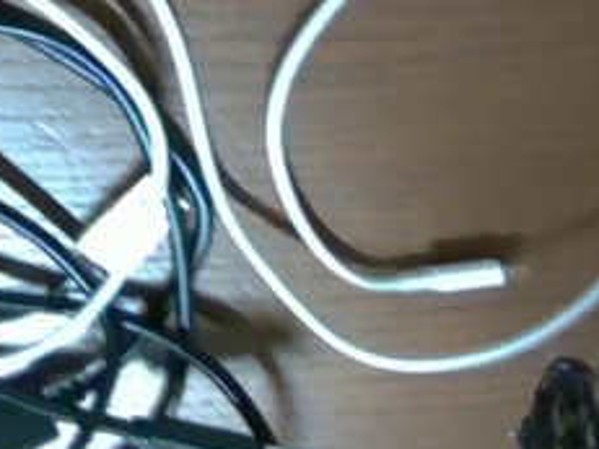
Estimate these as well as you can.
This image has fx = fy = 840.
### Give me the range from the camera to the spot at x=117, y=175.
0.194 m.

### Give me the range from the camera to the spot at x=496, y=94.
0.209 m.

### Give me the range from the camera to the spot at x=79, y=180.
0.192 m.

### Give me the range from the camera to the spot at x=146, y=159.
0.193 m.

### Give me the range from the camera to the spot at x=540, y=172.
0.221 m.

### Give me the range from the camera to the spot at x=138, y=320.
0.207 m.

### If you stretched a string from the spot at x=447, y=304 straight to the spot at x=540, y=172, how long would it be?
0.042 m.

